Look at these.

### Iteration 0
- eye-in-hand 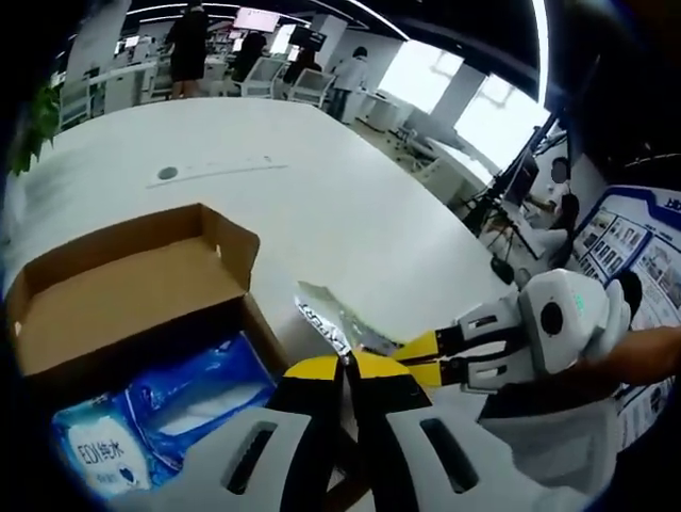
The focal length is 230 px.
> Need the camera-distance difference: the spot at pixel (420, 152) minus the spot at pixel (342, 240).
3.01m

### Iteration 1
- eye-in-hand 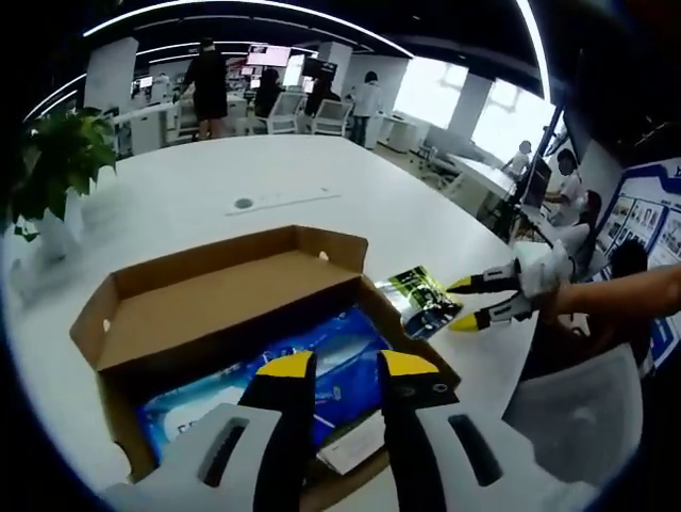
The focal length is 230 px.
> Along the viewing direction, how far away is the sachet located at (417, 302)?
0.34m
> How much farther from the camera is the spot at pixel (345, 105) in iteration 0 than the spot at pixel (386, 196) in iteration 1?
2.47m

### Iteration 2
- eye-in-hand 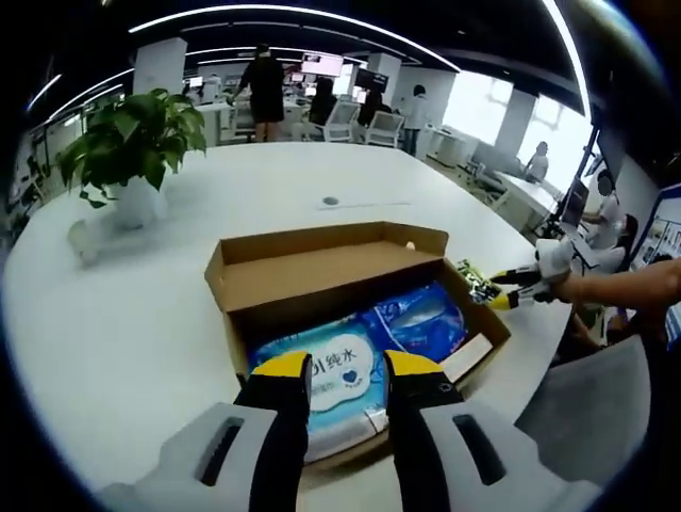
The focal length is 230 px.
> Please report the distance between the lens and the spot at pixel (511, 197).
2.07m
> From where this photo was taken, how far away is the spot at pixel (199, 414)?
0.16m
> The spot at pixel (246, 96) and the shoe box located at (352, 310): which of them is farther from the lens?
The spot at pixel (246, 96)

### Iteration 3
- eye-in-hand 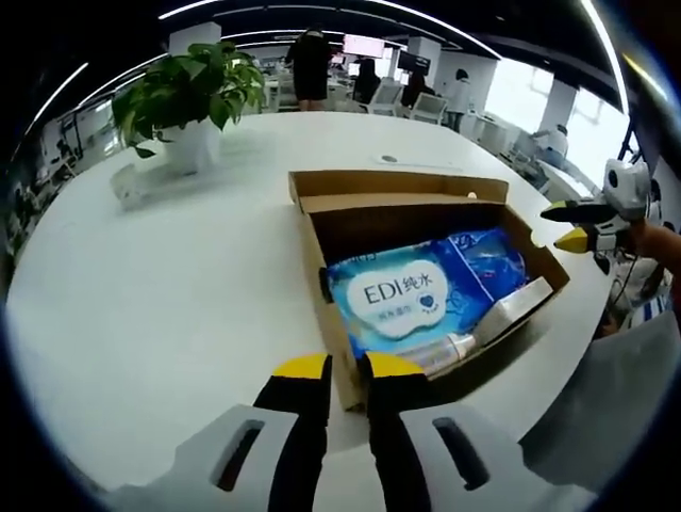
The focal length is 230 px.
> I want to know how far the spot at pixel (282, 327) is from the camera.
0.21m
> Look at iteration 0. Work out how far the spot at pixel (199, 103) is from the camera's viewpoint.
0.52m

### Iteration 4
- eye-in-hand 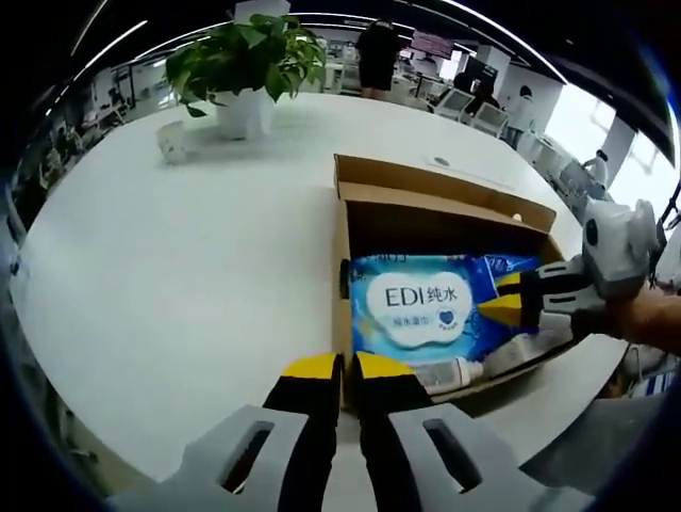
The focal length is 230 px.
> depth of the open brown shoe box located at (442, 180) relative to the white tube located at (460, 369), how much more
0.19m
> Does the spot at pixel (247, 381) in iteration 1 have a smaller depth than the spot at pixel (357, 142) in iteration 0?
Yes
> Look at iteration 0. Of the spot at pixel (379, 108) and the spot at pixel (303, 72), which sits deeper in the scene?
The spot at pixel (379, 108)
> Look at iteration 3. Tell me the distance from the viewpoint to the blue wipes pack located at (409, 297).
0.21m
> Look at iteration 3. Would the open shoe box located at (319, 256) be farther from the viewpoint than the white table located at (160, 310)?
No
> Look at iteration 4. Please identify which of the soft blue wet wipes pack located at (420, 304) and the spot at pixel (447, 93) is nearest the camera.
The soft blue wet wipes pack located at (420, 304)
